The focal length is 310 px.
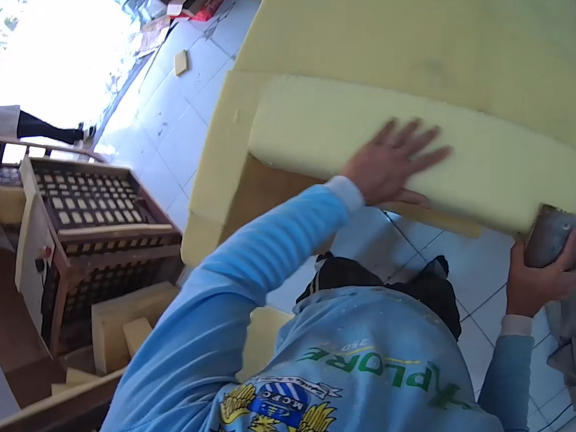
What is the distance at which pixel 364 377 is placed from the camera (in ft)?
0.728

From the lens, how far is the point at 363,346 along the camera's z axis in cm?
27.8

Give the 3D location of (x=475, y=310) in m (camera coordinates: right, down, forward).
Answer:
(0.856, 0.430, 1.168)

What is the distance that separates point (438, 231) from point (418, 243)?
0.346ft

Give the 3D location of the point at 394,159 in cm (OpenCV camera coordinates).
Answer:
(15.6, -8.5, 42.8)

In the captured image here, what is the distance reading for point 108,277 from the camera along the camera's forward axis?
5.086ft

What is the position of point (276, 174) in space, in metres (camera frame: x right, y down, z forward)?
(-0.029, -0.105, 0.767)

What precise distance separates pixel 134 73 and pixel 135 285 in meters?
1.805

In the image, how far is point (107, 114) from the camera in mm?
2414

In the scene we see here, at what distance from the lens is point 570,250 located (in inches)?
12.46

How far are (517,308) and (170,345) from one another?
19.29 inches

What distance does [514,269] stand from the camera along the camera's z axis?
39.0cm

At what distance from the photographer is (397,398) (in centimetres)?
20.5

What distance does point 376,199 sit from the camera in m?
0.468

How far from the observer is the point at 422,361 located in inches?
10.28
